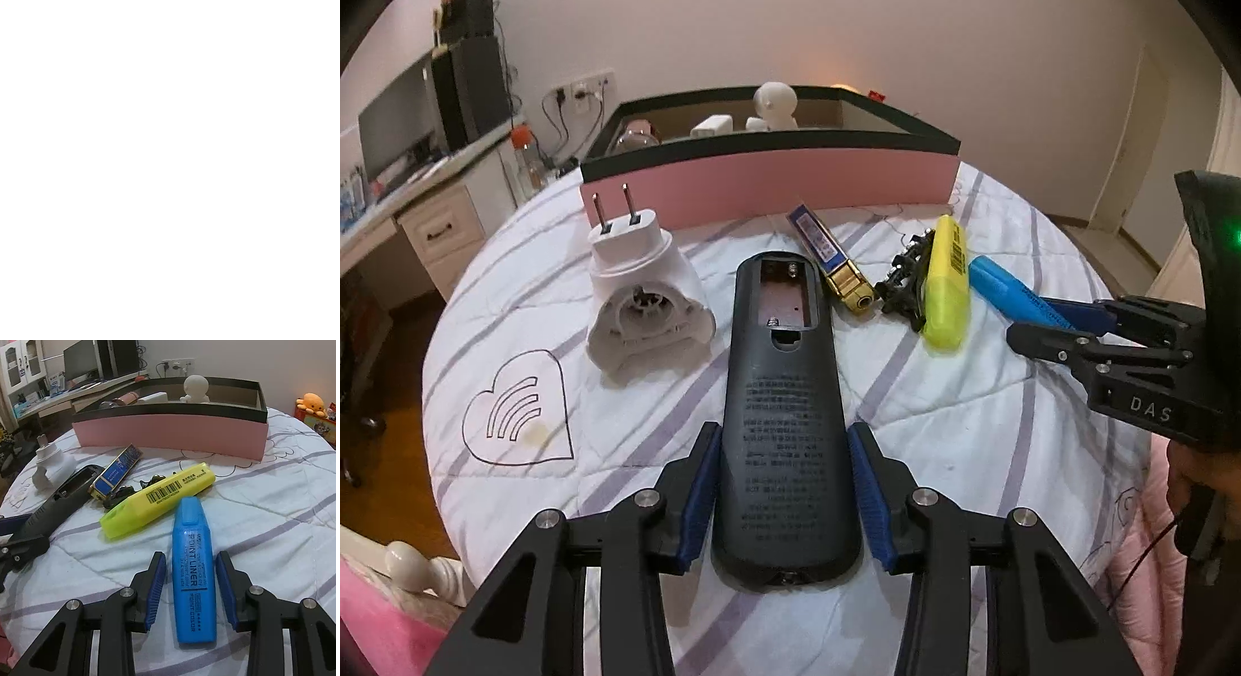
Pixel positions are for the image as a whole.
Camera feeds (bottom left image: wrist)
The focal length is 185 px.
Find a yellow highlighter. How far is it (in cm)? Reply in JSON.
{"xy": [157, 501], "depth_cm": 14.1}
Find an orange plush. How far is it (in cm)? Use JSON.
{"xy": [314, 404], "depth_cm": 75.2}
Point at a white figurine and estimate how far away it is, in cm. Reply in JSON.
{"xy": [196, 387], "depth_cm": 26.2}
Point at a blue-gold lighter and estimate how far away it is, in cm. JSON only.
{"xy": [117, 474], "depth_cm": 17.4}
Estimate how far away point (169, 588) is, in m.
0.107
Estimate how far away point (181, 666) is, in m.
0.072
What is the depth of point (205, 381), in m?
0.262
